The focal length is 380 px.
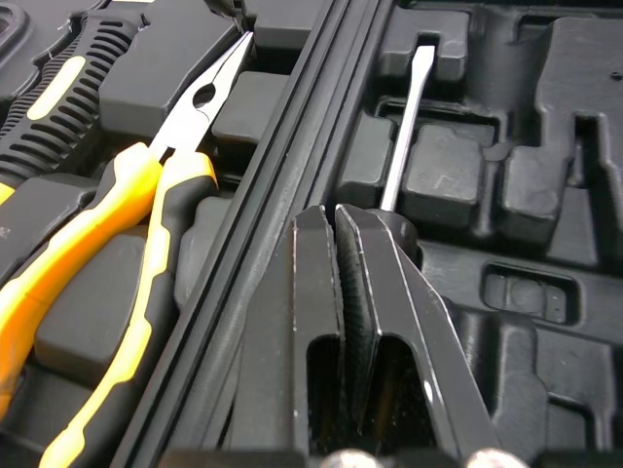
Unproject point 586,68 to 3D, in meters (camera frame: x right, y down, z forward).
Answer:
(0.093, -0.055, 0.127)

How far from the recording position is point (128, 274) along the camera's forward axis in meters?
0.114

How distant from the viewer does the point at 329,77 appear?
132 millimetres

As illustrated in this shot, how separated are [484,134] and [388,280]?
9.6 centimetres

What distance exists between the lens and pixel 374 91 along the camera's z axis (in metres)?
0.141

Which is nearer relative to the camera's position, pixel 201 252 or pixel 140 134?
pixel 201 252

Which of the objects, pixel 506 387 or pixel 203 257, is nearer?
pixel 506 387

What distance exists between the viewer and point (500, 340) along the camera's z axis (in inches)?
3.53

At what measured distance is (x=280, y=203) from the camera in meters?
0.111

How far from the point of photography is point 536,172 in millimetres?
110

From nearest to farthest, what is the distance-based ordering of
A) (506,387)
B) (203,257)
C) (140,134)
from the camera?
(506,387) < (203,257) < (140,134)

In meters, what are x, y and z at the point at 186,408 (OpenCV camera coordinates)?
(-0.029, 0.041, 0.089)

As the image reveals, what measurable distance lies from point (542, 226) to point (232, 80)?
0.116m

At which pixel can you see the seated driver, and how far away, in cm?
(403,136), 12.5 cm

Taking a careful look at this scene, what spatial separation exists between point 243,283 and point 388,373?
52 mm

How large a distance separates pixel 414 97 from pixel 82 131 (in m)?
0.127

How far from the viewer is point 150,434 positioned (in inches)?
3.36

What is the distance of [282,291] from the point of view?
2.57 inches
